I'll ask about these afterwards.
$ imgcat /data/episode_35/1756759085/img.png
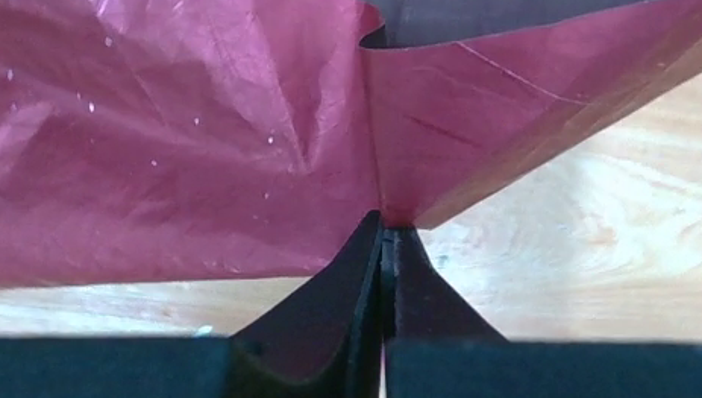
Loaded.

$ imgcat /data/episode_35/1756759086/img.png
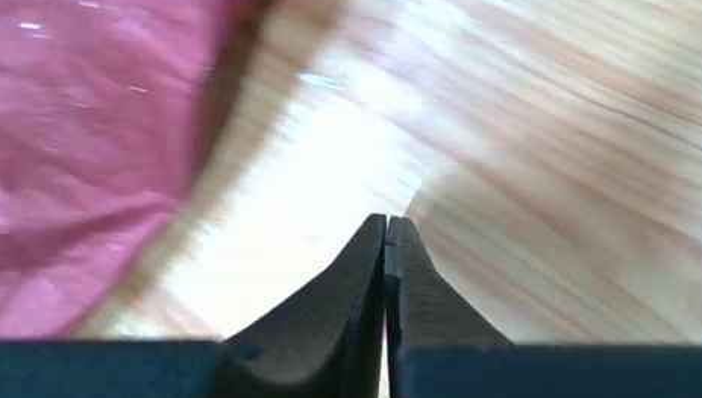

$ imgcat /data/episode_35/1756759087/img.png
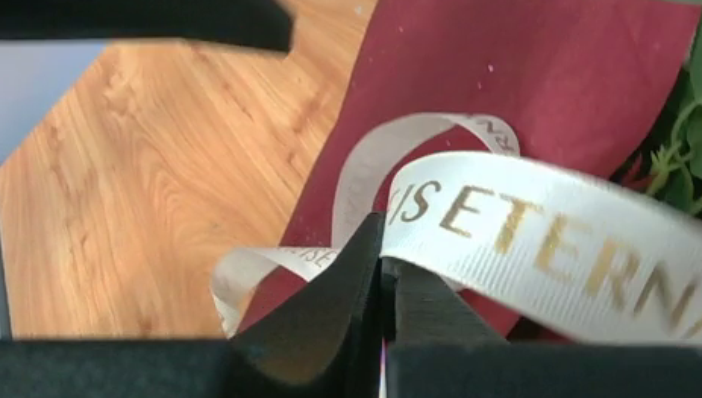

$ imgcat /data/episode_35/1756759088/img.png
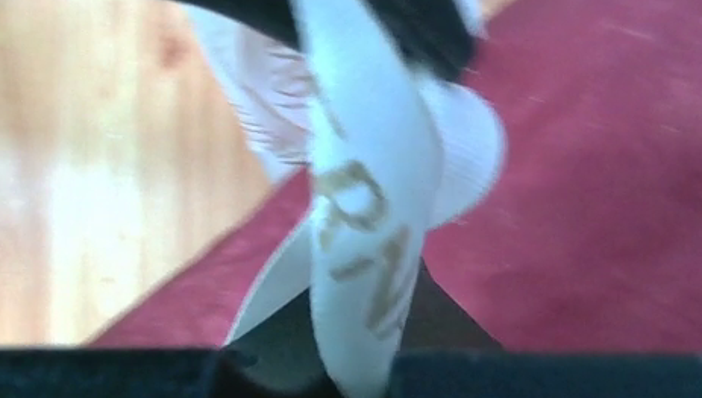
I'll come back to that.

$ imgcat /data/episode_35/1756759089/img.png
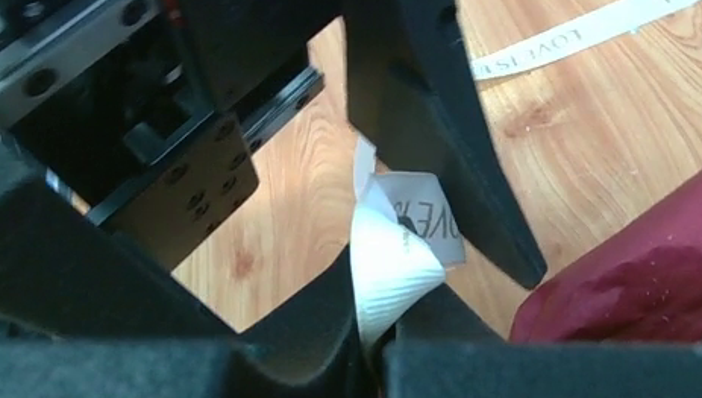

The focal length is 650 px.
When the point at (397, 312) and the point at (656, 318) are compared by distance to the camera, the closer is the point at (397, 312).
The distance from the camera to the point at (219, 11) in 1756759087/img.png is 5.8 in.
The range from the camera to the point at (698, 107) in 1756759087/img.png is 8.3 in.
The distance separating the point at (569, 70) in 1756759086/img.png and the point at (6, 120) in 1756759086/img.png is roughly 5.7 in.
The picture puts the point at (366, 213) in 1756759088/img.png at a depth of 2.4 in.
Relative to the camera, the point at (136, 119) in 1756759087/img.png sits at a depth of 22.0 in.
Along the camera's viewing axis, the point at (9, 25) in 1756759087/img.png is 6.0 in out.
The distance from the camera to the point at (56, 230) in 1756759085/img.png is 8.0 in.
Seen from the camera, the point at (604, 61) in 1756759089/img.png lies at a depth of 13.2 in.
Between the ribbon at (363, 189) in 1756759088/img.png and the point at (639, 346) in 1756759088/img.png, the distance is 4.9 in.
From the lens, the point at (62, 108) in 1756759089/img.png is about 5.3 in away.
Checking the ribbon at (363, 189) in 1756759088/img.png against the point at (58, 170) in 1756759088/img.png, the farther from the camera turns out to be the point at (58, 170) in 1756759088/img.png.
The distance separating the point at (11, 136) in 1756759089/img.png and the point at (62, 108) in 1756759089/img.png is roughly 0.5 in.
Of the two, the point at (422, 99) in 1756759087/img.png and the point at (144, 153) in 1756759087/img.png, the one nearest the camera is the point at (422, 99) in 1756759087/img.png.
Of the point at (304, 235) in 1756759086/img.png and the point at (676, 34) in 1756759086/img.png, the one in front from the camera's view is the point at (676, 34) in 1756759086/img.png.
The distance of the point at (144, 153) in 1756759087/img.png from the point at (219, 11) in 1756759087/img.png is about 15.8 in.
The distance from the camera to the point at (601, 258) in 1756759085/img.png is 9.3 in.
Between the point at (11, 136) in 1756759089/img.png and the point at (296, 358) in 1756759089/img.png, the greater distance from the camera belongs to the point at (11, 136) in 1756759089/img.png.
